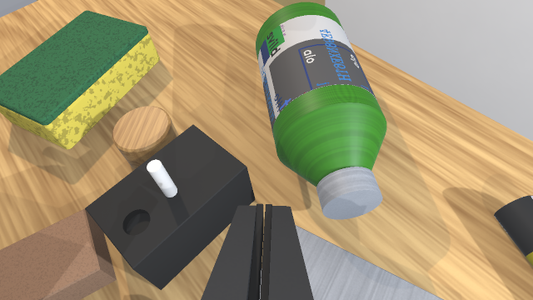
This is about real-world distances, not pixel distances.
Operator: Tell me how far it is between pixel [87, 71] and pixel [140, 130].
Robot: approx. 0.072 m
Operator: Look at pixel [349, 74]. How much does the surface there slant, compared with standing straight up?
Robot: approx. 63°
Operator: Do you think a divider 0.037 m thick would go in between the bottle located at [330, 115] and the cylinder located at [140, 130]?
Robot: yep
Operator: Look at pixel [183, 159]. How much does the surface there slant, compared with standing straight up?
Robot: approx. 90°
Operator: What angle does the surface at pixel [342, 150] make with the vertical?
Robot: approx. 55°
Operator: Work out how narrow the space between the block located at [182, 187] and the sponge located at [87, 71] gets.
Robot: approx. 0.084 m
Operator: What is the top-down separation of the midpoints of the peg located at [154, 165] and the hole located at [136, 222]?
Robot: approx. 0.022 m
